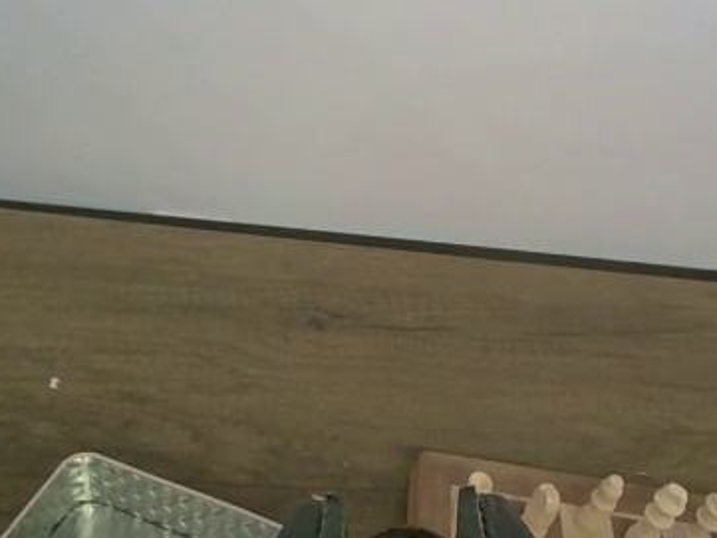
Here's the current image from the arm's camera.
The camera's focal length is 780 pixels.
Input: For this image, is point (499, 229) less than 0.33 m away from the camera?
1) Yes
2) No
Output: 2
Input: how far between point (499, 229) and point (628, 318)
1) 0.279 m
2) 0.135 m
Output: 2
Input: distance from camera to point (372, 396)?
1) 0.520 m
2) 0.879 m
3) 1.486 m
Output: 1
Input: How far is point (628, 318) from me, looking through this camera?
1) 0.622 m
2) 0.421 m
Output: 1
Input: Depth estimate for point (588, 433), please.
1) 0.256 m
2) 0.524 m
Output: 2
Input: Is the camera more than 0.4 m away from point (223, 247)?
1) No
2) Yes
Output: 2
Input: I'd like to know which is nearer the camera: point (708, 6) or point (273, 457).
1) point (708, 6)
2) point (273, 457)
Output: 2
